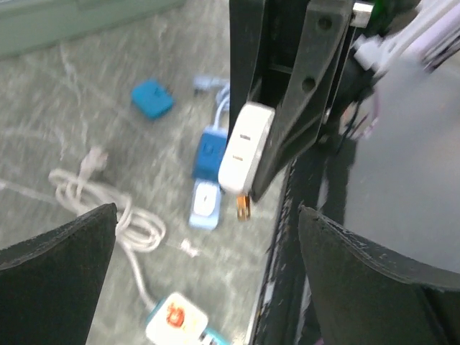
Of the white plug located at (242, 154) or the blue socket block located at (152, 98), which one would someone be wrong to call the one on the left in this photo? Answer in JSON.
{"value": "the white plug"}
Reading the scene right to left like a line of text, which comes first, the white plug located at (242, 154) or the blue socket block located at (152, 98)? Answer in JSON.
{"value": "the white plug"}
